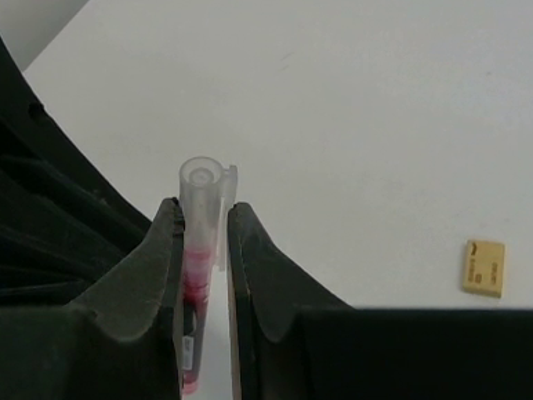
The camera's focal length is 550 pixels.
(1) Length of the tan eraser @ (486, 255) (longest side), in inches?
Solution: 1.3 inches end to end.
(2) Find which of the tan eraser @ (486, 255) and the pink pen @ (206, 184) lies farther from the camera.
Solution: The tan eraser is further away.
